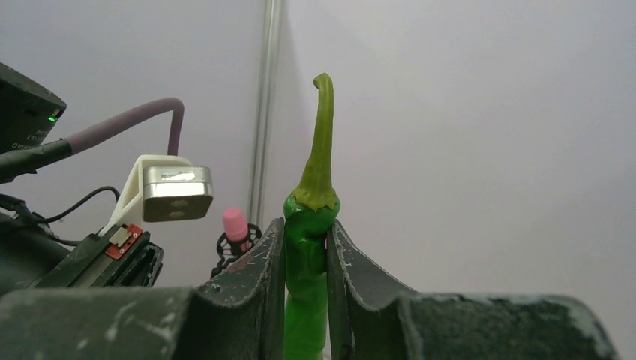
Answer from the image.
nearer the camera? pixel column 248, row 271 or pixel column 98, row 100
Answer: pixel column 248, row 271
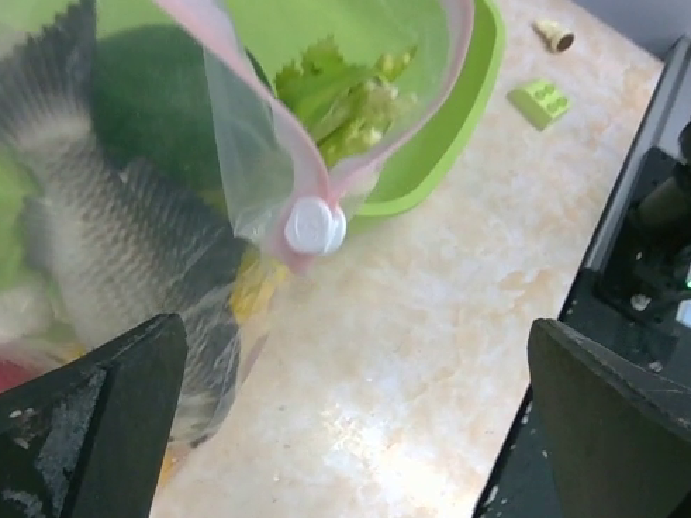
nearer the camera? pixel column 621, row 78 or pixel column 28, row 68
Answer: pixel column 28, row 68
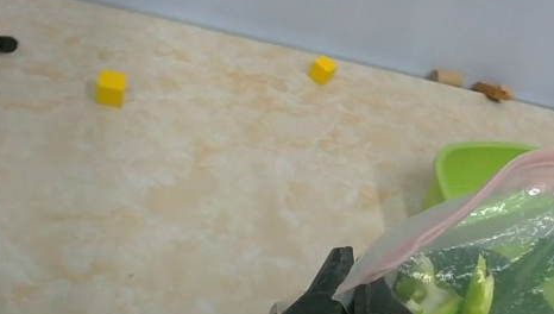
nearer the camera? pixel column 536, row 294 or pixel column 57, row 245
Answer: pixel column 536, row 294
